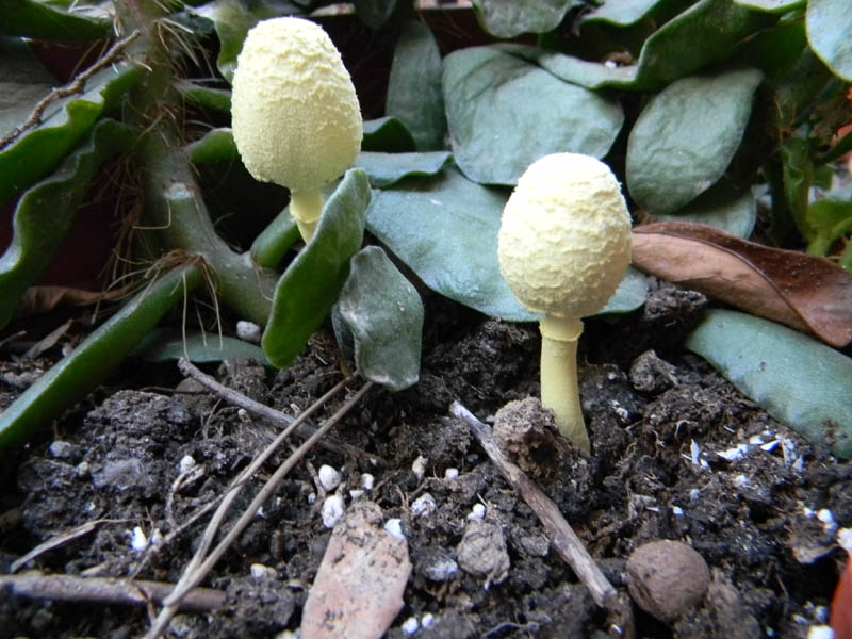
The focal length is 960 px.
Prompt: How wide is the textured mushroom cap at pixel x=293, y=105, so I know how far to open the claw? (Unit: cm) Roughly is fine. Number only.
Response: 2

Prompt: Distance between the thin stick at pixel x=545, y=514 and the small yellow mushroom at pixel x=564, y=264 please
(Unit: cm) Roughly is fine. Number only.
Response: 4

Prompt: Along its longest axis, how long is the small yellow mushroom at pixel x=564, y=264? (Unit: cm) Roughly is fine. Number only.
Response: 5

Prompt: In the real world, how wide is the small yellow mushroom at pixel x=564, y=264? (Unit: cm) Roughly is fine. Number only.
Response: 2

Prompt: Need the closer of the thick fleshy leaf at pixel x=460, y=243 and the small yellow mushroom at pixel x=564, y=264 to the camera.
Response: small yellow mushroom

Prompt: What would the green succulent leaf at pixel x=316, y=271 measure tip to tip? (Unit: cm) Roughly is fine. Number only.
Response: 4

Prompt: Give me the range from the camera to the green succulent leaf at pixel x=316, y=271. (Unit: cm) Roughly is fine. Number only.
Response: 17

